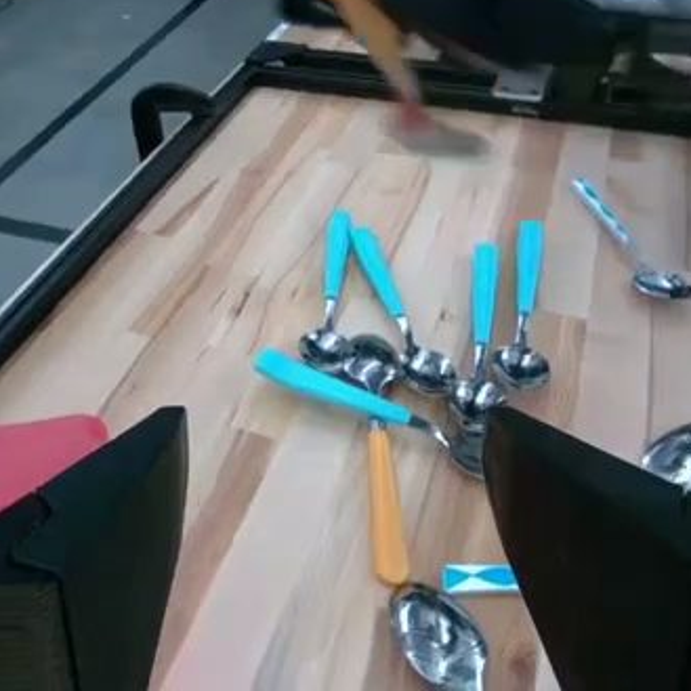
**Question:** sideways offset the spoon bowl at [437, 631] vs gripper
**Answer:** Right 2.9 inches

**Question:** Measure how far the spoon bowl at [437, 631] sits above or below the gripper's centerline in the wrist view.
**Answer:** Down 8.4 inches

**Question:** How far must I push the gripper forward so the fingertips line up with the spoon bowl at [437, 631]?
**Answer:** 6.9 inches

